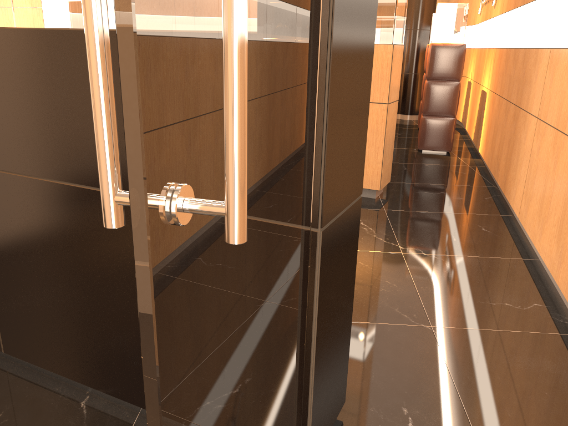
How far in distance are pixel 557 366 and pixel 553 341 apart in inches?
9.1

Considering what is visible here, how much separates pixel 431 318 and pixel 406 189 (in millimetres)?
2651

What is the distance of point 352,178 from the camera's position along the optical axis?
1.57 metres

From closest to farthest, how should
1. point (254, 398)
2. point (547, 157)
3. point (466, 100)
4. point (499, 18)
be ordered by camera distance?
point (254, 398)
point (547, 157)
point (499, 18)
point (466, 100)

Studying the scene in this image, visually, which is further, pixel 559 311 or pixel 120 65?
pixel 559 311

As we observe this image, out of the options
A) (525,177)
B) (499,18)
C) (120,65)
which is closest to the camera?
(120,65)

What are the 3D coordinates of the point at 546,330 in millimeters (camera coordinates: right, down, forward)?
(1419, 634, 2657)

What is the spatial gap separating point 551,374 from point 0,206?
99.2 inches

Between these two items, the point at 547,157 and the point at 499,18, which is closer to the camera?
the point at 547,157

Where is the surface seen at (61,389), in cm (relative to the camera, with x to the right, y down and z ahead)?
(-95, 76, 210)

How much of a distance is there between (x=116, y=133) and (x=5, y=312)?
1980 millimetres

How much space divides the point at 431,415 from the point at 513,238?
2.37 meters

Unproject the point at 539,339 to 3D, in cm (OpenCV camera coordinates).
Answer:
(134, 66, 257)

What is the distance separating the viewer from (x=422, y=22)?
9.66m

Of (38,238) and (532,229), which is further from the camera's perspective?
(532,229)

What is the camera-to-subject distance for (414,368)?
2309mm

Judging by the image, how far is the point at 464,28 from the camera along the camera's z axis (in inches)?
256

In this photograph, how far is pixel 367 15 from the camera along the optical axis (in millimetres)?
1439

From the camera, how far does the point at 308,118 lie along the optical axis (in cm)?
118

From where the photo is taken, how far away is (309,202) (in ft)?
4.29

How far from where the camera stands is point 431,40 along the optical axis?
8.55m

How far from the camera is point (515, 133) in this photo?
456 cm

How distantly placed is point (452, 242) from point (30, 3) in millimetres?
3218
